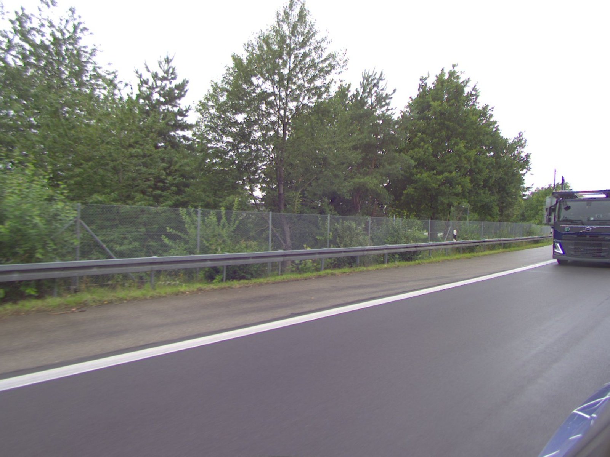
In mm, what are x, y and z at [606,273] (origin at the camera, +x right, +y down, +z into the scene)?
(9721, 1405, 12907)

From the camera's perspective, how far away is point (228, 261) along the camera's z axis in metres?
9.76

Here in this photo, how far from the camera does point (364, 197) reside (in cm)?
2307

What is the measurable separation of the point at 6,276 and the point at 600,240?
19.1m

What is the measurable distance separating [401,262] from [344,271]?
3.78 metres

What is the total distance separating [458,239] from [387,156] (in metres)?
5.58

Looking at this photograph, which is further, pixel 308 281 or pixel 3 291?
pixel 308 281

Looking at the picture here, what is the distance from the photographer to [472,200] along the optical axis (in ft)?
96.4

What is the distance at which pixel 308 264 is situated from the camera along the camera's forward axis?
12.4m

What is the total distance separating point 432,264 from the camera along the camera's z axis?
51.1 feet

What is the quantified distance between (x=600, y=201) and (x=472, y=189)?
13.5 metres

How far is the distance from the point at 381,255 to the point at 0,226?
13.5m

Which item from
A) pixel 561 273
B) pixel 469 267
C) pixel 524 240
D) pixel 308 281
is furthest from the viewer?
pixel 524 240

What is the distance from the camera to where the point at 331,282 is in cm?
1034

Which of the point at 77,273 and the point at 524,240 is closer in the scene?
the point at 77,273

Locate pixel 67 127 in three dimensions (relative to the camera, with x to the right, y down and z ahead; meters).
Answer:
(-7.99, -3.28, 12.24)

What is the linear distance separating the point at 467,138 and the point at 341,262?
17956 mm

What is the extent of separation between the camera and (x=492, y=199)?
1266 inches

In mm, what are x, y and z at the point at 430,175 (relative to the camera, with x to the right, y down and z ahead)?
(8945, -3645, 27672)

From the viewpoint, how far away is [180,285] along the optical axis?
342 inches

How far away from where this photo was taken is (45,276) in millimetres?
6850

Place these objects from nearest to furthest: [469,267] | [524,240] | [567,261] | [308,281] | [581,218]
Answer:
[308,281] < [469,267] < [581,218] < [567,261] < [524,240]

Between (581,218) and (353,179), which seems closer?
(581,218)
